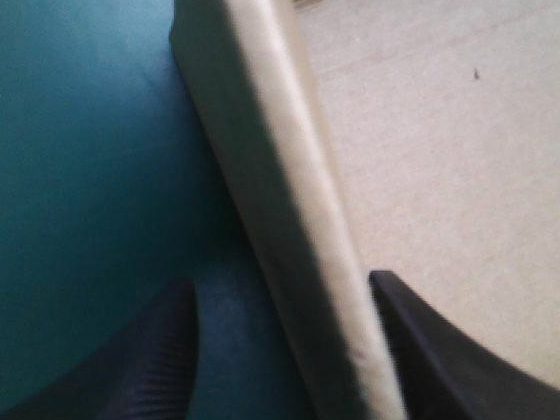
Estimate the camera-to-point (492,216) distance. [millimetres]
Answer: 176 millimetres.
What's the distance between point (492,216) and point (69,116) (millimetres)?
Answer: Roughly 143 millimetres in a straight line.
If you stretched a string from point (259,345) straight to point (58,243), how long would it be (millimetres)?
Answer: Around 71 millimetres.
